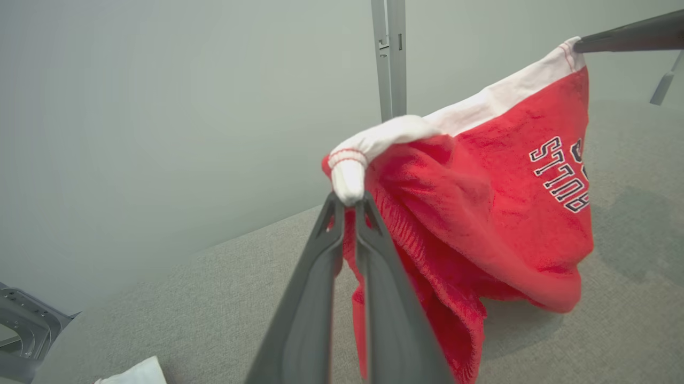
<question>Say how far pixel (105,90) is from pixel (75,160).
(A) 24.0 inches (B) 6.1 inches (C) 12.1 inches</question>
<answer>(B) 6.1 inches</answer>
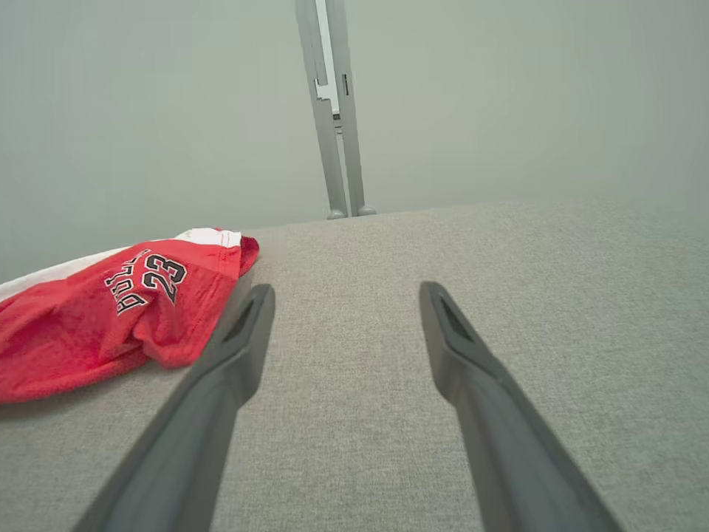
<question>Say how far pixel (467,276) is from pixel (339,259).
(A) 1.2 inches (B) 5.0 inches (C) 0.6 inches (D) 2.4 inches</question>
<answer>(B) 5.0 inches</answer>
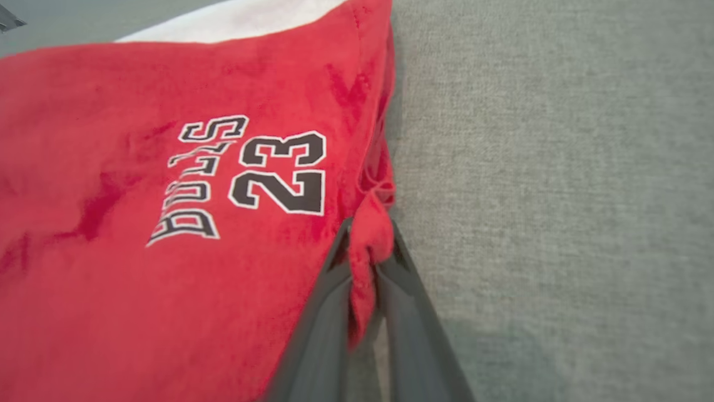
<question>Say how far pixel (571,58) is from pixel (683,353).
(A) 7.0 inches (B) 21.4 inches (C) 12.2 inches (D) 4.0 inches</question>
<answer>(D) 4.0 inches</answer>
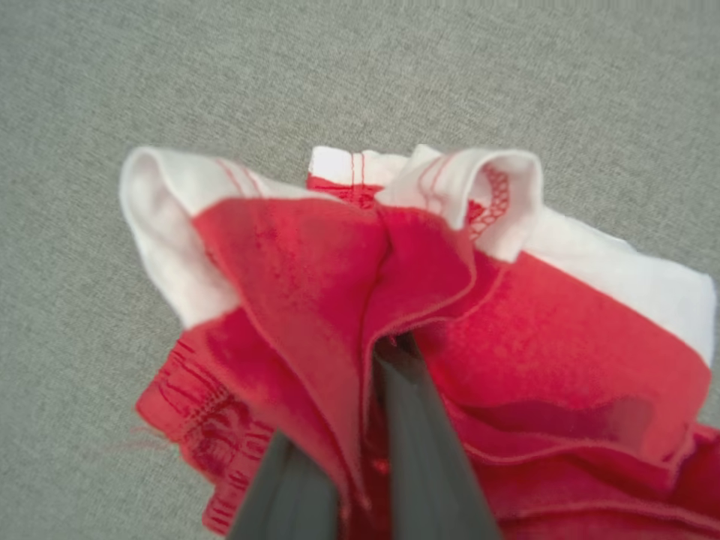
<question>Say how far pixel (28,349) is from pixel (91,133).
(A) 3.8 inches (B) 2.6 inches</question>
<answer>(A) 3.8 inches</answer>
